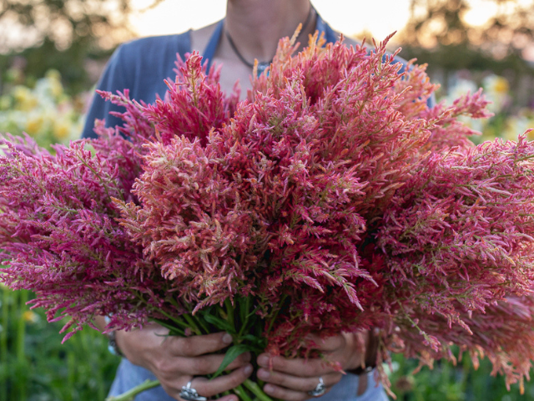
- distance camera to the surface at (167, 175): 50.4 centimetres.
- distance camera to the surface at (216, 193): 51.5 centimetres.
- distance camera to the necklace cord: 87.0 centimetres.
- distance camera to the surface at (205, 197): 51.8 centimetres.
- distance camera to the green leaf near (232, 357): 63.1 centimetres.
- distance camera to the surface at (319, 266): 53.1 centimetres.
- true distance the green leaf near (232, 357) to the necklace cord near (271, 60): 43.3 centimetres.
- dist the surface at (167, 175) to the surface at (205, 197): 3.8 centimetres.
